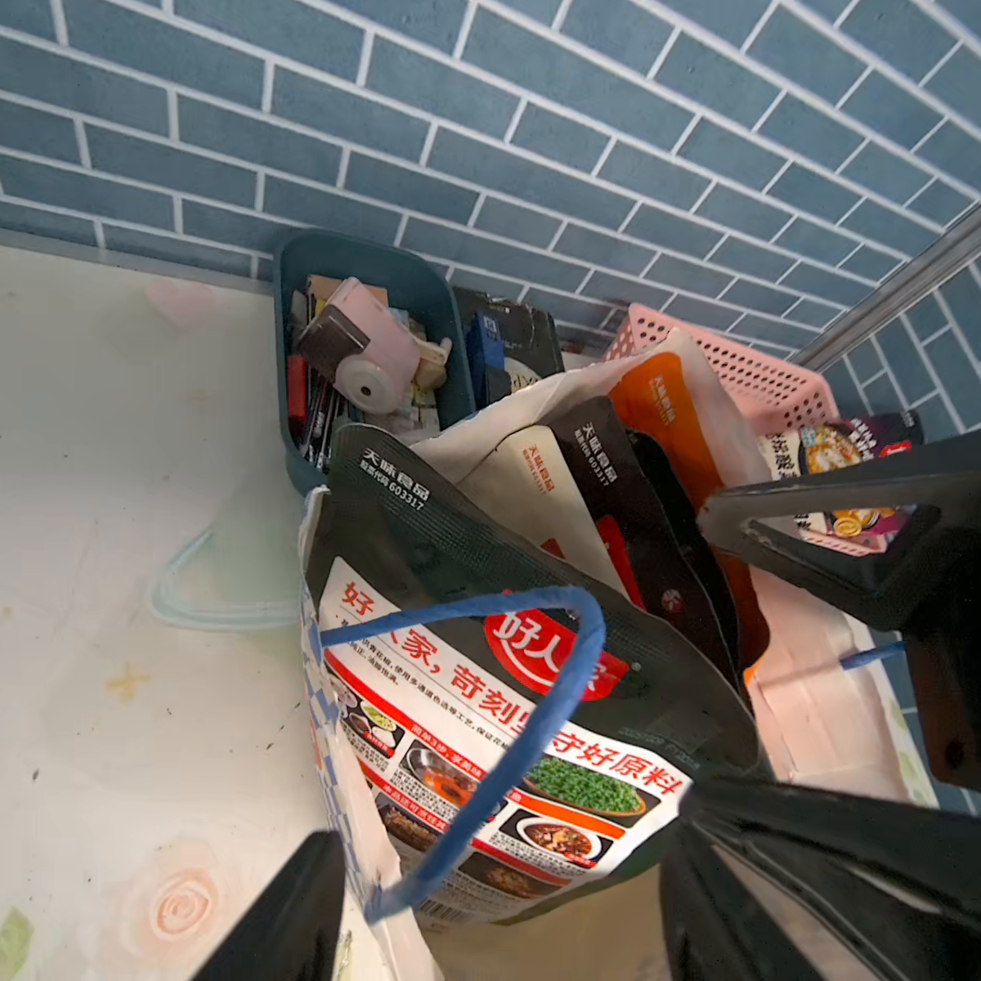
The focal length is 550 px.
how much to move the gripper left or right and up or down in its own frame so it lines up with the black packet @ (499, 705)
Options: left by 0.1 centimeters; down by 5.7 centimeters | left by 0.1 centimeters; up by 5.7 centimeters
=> left by 0.1 centimeters; down by 5.7 centimeters
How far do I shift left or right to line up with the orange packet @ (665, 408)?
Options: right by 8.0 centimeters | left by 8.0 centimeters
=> right by 8.0 centimeters
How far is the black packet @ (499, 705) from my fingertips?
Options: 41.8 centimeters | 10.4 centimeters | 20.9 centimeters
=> 10.4 centimeters
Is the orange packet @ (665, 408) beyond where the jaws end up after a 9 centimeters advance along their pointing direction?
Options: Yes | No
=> Yes
